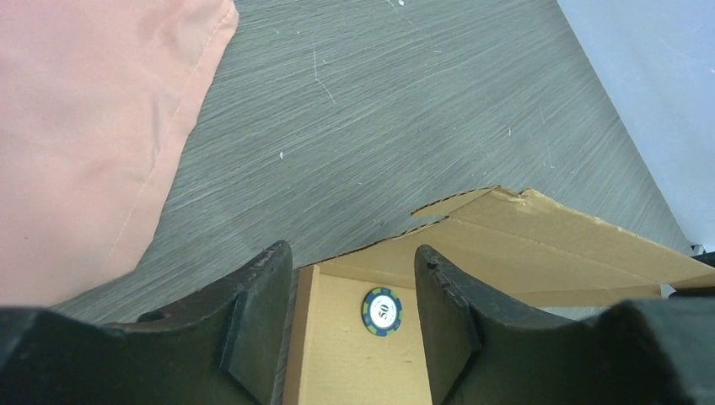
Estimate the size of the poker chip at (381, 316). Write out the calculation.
True size ≈ 3.9 cm
Edges: (381, 288), (381, 336)
Size in the image = 336 - 288 = 48 px
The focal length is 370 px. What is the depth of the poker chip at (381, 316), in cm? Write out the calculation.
Distance = focal length * true size / size in the image = 370 * 3.9 / 48 = 30.1 cm
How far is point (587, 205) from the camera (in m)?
0.526
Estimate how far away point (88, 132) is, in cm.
21.6
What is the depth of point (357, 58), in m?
0.373
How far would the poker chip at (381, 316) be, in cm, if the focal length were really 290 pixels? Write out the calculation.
Distance = focal length * true size / size in the image = 290 * 3.9 / 48 = 23.6 cm
